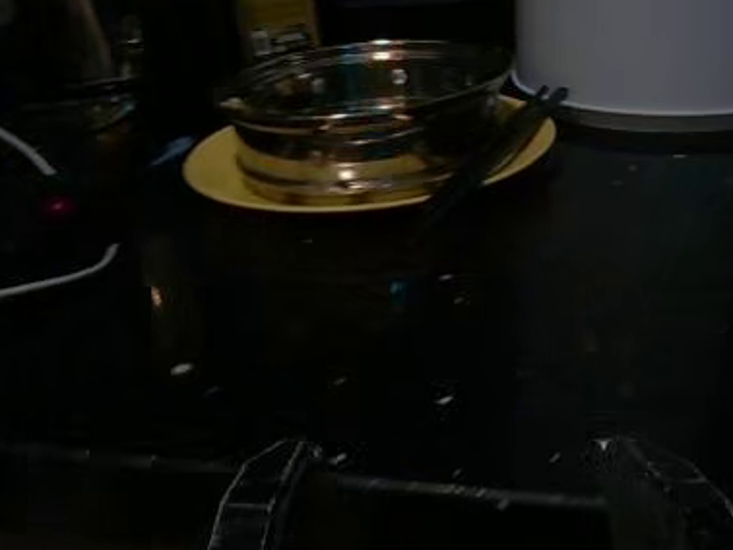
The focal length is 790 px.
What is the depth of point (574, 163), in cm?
46.8
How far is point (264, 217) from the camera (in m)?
0.437
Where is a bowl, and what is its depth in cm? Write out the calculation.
Position in the image: (375, 119)
Edges: (237, 132), (494, 110)
Apparent size = sqrt((494 - 237)^2 + (132 - 110)^2) = 258 px
Physical size: about 14.2 cm
Depth = focal length * physical size / apparent size = 790 * 14.2 / 258 = 43.5 cm
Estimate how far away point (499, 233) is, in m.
0.395
